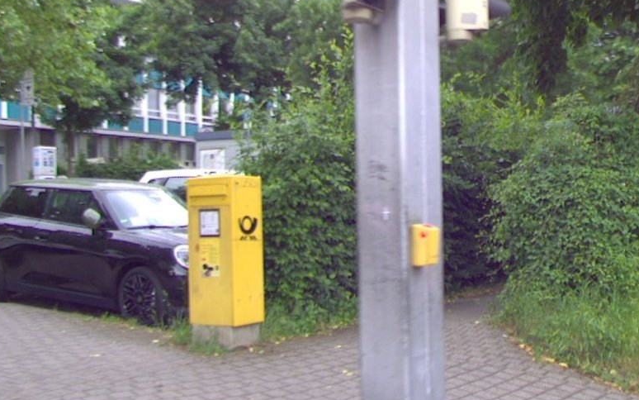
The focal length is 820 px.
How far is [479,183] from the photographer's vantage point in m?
10.8

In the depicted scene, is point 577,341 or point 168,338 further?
point 168,338

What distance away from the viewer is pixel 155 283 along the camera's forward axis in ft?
27.4

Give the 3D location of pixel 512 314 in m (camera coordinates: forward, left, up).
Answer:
(7.51, -1.80, -1.02)

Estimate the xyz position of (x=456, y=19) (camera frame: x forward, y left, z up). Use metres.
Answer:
(4.46, -0.76, 0.95)

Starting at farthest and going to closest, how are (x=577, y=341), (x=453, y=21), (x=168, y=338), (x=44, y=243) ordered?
1. (x=44, y=243)
2. (x=168, y=338)
3. (x=577, y=341)
4. (x=453, y=21)

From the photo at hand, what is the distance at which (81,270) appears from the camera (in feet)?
33.4

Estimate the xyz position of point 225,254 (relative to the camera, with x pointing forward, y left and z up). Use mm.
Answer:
(6755, 753, -434)

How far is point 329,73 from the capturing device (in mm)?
28240

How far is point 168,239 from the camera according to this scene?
8327 mm

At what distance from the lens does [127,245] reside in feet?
27.8

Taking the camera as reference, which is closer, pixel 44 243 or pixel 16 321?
pixel 16 321

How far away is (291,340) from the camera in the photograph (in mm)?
7003

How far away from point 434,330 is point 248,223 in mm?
1971

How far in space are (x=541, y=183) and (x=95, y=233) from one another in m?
4.66

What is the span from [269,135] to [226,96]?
58 cm

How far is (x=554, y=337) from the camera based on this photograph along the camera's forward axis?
6732 millimetres

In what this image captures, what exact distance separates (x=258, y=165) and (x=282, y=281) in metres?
1.07

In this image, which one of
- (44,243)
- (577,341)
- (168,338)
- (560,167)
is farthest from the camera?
(44,243)

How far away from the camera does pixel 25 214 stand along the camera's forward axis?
9.82m

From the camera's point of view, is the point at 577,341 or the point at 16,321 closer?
the point at 577,341

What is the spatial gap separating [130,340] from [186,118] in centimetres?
4899

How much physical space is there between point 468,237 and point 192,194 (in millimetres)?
5004
